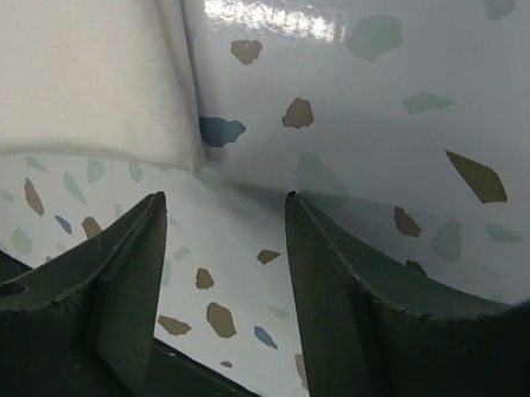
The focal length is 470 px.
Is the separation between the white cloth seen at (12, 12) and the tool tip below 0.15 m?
Yep
